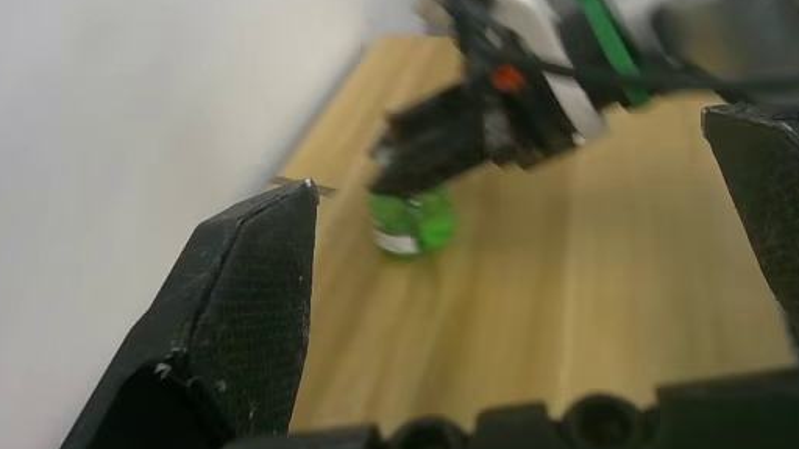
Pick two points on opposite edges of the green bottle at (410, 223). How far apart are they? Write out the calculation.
Physical span ≈ 4.1 cm
Opposite edges: (375, 227), (452, 220)
Apparent span = √((452 - 375)² + (227 - 220)²) = 77 px
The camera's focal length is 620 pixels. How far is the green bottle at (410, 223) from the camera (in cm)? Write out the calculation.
Depth = focal length · physical span / apparent span = 620 · 4.1 / 77 = 33.0 cm
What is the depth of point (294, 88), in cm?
42.7
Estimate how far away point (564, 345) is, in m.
0.278
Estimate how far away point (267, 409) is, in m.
0.075
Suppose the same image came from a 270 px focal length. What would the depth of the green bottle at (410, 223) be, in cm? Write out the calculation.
Depth = focal length · physical span / apparent span = 270 · 4.1 / 77 = 14.4 cm
